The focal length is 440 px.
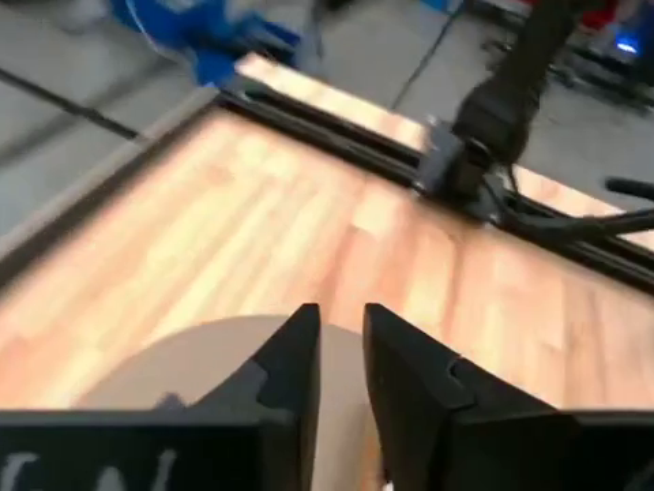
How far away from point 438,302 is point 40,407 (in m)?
0.392

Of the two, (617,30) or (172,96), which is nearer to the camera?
(172,96)

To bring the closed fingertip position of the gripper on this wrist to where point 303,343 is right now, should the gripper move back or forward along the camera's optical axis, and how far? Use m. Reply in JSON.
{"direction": "back", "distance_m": 0.029}

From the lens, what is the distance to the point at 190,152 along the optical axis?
0.564 m

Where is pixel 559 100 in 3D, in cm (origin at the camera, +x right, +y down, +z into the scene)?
(163.1, -102.2, 318.6)

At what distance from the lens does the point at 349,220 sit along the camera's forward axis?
21.87 inches

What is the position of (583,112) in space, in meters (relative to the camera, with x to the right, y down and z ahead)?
(1.772, -0.919, 3.136)

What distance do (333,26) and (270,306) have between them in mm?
3093

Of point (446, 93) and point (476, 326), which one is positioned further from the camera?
point (446, 93)

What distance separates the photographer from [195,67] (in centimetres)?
218.9

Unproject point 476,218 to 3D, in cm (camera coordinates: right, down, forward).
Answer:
(20.4, -3.7, 61.9)

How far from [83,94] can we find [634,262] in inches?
83.73

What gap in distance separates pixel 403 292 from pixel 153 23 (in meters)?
2.395

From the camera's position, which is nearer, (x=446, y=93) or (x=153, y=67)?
(x=153, y=67)

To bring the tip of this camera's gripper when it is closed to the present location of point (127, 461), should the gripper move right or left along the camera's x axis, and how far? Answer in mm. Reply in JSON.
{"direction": "left", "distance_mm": 20}

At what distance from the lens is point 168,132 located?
557 mm

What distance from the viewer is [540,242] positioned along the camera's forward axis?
0.615 meters

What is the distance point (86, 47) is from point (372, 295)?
238.2cm

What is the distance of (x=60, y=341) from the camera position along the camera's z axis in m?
0.360

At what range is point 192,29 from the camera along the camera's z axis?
2317 millimetres

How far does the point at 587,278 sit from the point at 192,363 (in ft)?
1.691

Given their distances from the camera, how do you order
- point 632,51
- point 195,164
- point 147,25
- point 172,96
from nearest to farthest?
1. point 195,164
2. point 172,96
3. point 147,25
4. point 632,51

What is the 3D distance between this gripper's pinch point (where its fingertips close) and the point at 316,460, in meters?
0.287

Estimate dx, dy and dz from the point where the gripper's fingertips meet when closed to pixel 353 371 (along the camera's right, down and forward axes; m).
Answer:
(0.020, 0.098, 0.304)

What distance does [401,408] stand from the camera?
2.99 inches

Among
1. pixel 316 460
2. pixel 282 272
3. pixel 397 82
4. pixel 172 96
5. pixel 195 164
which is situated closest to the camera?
pixel 316 460

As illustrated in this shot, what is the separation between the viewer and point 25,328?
14.17 inches
